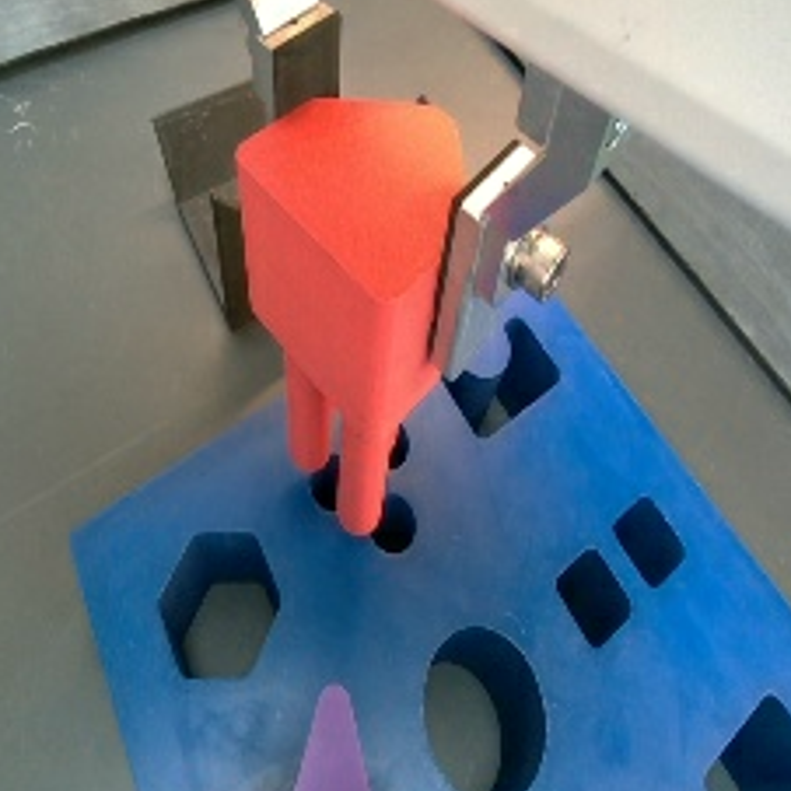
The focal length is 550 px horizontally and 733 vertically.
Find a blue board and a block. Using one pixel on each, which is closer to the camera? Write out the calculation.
Blue board: pixel (621, 638), depth ≈ 20.1 cm
Block: pixel (344, 204), depth ≈ 12.5 cm
Depths: 12.5 < 20.1
Closer: block
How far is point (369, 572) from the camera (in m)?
0.21
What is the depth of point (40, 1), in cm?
38.2
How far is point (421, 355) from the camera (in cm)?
13.0
